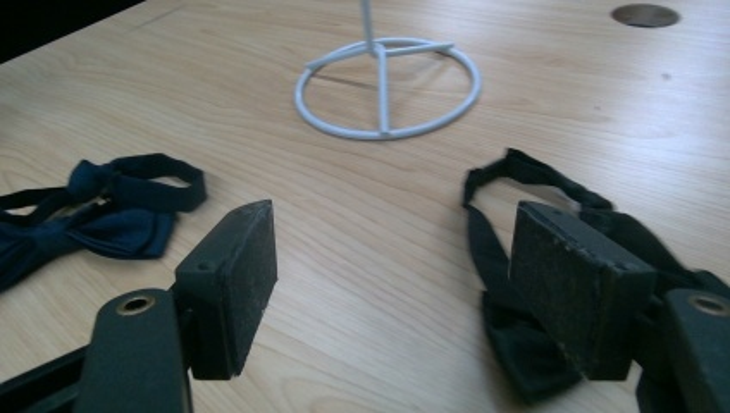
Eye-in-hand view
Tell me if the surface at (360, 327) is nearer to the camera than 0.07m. nope
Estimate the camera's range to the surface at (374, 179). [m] 0.215m
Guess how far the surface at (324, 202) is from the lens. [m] 0.207m
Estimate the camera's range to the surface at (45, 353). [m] 0.164m
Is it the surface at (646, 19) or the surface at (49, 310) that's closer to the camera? the surface at (49, 310)
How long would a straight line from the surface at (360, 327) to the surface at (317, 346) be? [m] 0.019m
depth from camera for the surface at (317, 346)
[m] 0.153m
